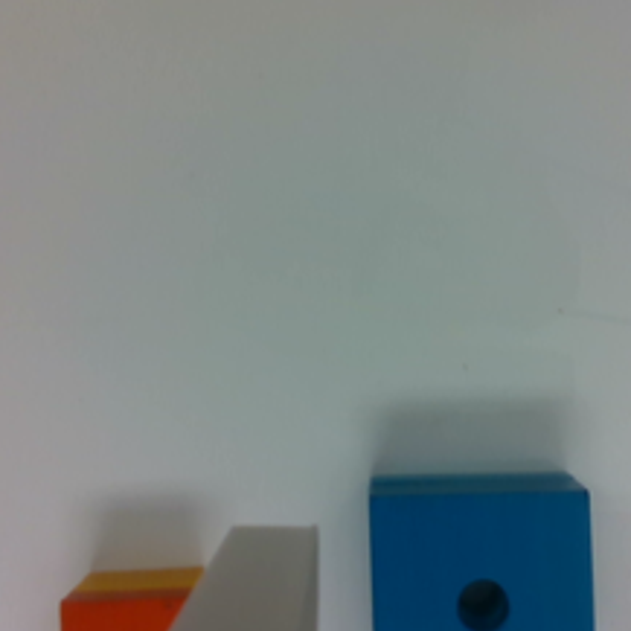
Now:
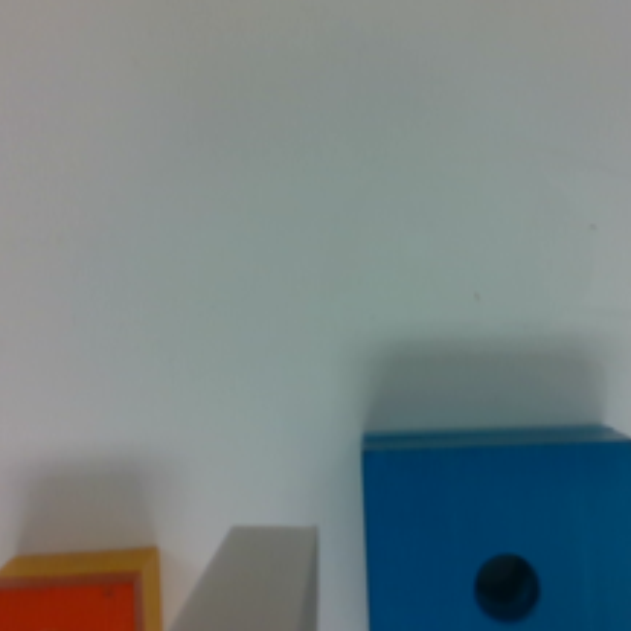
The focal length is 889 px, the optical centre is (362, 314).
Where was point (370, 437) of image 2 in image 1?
[377, 482]
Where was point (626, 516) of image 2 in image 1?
[579, 550]
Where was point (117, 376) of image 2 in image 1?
[173, 429]
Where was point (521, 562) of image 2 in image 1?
[496, 585]
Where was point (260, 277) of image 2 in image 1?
[288, 350]
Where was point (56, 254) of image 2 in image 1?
[126, 330]
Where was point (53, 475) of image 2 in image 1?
[121, 508]
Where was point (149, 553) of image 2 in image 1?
[197, 573]
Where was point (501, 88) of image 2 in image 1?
[485, 199]
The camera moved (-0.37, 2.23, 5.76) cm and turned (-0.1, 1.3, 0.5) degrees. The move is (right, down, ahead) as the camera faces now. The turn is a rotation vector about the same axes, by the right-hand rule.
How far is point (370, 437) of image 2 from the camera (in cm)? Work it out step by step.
In image 1: (377, 482)
Lens distortion: small
With the camera's turn undone = (377, 482) rotated by (0.1, -1.3, -0.5) degrees = (358, 480)
Shift in y = 480 - 437 = 43 px
Pixels from centre = 480 - 314 = 166 px
Depth = (focal length × move down - pixels from centre × move ahead) / shift = (889 × 2.23 - 166 × 5.76) / 43 = (1982.47 - 956.16) / 43 = 1026.31 / 43 = 23.9 cm
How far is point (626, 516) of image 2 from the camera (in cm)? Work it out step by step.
In image 1: (579, 550)
Lens distortion: small
With the camera's turn undone = (579, 550) rotated by (0.1, -1.3, -0.5) degrees = (560, 545)
Shift in x = 560 - 626 = -66 px
Pixels from centre = 560 - 362 = 198 px
Depth = (focal length × move right - pixels from centre × move ahead) / shift = (889 × (-0.37) - 198 × 5.76) / (-66) = (-328.93 - 1140.48) / (-66) = -1469.41 / (-66) = 22.3 cm
